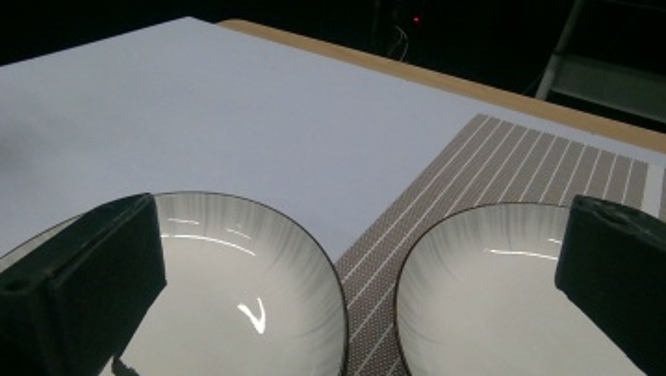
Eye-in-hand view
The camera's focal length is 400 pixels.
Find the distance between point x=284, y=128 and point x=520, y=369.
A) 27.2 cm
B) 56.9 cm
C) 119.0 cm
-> A) 27.2 cm
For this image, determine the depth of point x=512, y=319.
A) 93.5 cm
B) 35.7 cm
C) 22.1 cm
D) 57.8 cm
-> C) 22.1 cm
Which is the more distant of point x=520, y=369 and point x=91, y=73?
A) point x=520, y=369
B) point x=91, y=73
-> B) point x=91, y=73
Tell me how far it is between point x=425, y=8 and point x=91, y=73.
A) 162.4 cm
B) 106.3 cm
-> A) 162.4 cm
